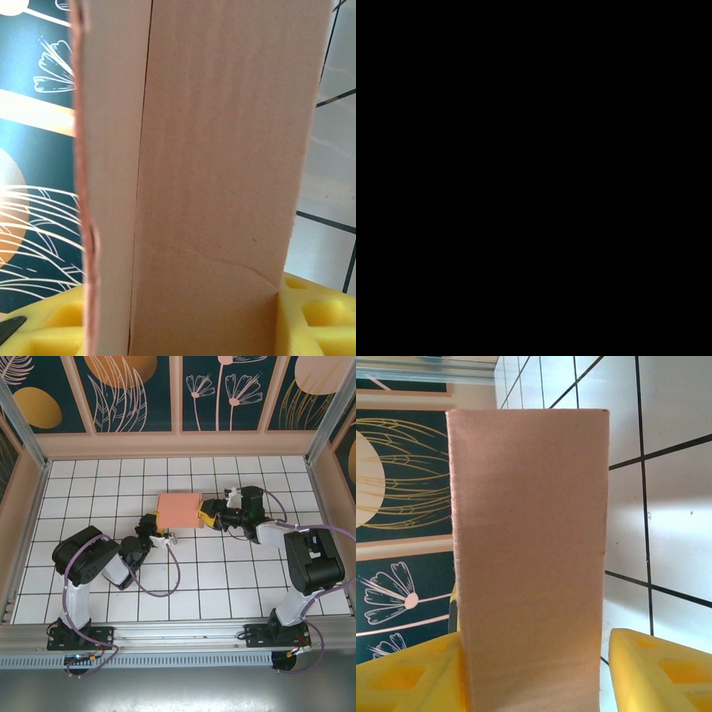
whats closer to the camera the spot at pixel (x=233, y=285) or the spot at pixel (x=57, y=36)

spot at pixel (x=233, y=285)

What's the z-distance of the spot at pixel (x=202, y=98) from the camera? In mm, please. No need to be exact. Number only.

64

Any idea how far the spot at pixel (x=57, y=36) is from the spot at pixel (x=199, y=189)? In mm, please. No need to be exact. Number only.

516

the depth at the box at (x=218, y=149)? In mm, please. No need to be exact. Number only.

65

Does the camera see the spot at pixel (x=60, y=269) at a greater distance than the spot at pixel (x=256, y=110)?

yep

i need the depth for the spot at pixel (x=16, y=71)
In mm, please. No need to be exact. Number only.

481

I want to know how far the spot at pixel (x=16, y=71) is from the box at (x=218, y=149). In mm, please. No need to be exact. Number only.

521

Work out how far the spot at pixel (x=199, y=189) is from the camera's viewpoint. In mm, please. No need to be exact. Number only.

66

